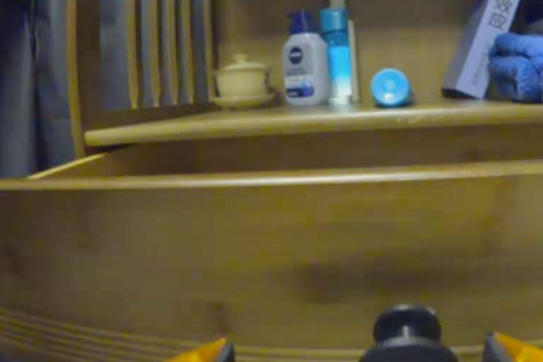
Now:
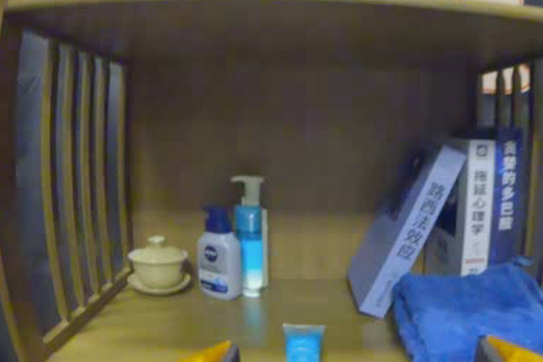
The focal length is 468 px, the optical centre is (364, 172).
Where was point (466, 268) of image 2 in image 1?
out of view
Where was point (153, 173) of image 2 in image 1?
[239, 11]
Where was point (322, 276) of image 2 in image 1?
[415, 87]
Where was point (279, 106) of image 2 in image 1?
out of view
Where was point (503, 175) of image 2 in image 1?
out of view
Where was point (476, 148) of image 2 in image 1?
out of view
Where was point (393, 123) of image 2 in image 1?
out of view
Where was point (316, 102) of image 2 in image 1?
out of view
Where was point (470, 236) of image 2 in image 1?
out of view
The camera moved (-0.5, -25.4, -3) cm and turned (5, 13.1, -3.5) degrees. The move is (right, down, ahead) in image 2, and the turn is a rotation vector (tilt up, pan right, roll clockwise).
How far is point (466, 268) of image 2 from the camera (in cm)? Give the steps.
Match in image 1: out of view, so can't triangulate
Depth ≈ 56.6 cm
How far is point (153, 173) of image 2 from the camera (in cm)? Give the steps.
Match in image 1: (239, 11)
Lens distortion: too large to triangulate
Depth ≈ 65.4 cm
